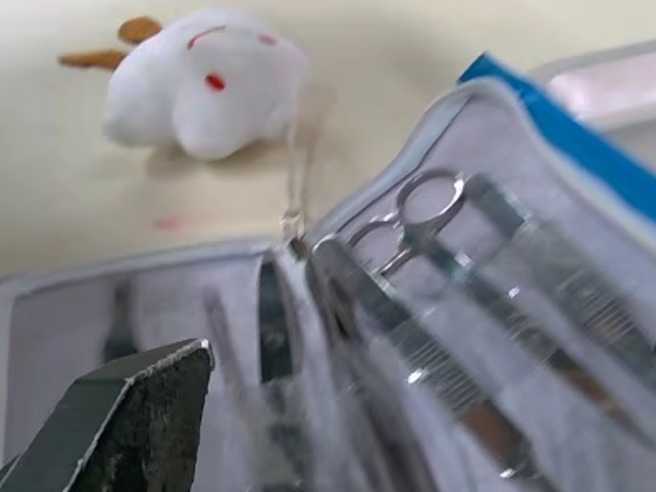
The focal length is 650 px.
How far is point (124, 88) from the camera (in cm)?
25.7
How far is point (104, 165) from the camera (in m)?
0.287
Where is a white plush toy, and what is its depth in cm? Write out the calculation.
Position in the image: (212, 88)
Edges: (117, 66), (298, 98)
Span in pixels = √((298 − 117)² + (98 − 66)²) = 184 px
Real span ≈ 7.3 cm
Distance from the camera = focal length × real span / span in pixels = 650 × 7.3 / 184 = 25.8 cm
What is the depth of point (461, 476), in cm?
13.9
